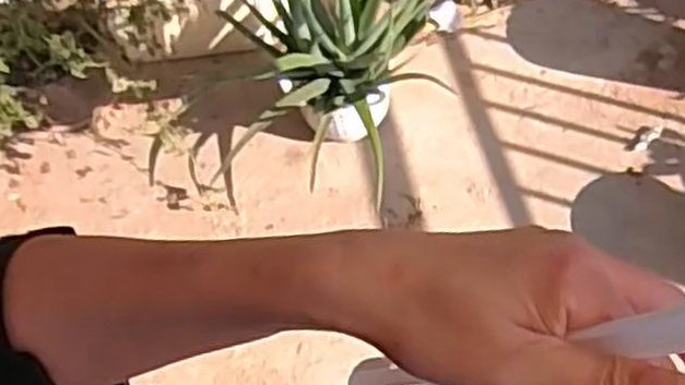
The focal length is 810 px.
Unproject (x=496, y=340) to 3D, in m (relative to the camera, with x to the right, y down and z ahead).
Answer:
(0.055, 0.053, 0.279)

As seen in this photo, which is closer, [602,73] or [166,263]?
[166,263]

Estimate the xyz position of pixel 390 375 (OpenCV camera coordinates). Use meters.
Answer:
(0.022, 0.080, 0.349)

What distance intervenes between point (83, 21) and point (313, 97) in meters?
0.513

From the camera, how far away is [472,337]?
28.1cm

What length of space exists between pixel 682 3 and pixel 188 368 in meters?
1.395

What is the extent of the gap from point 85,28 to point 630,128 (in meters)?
1.192

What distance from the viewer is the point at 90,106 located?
196.4cm

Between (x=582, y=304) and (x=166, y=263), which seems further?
(x=166, y=263)

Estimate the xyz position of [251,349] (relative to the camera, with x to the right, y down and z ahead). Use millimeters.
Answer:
(-171, 311, 1632)

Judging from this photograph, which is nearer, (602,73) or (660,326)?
(660,326)

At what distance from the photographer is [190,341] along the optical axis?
1.192ft

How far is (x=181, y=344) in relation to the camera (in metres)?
0.365

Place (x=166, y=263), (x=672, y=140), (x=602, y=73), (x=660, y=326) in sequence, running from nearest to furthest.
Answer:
1. (x=660, y=326)
2. (x=166, y=263)
3. (x=672, y=140)
4. (x=602, y=73)

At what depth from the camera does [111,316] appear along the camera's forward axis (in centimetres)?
34.9

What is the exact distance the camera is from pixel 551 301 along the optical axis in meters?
0.281

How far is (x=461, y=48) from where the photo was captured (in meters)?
1.936

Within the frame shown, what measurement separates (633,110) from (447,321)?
1.605 meters

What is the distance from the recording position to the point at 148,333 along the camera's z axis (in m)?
0.355

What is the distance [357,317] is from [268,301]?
1.48 inches

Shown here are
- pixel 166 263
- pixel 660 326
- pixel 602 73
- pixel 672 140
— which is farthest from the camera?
pixel 602 73

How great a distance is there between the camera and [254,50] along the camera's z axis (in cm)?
199.3

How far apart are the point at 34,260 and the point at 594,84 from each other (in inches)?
64.44
